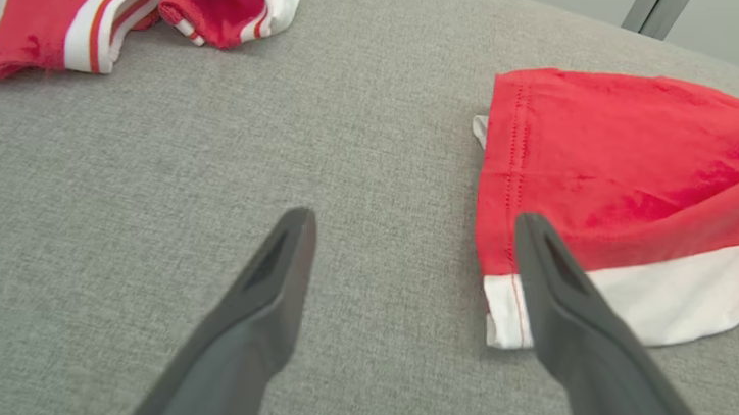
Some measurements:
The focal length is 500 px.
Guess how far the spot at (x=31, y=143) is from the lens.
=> Around 210 mm.
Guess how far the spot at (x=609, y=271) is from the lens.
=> Around 198 mm.
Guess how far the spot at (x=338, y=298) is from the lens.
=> Around 187 mm.
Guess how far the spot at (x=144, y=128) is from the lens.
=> Around 224 mm.
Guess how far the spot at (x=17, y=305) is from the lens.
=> Around 169 mm.
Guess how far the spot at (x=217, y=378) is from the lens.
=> Around 70 mm.
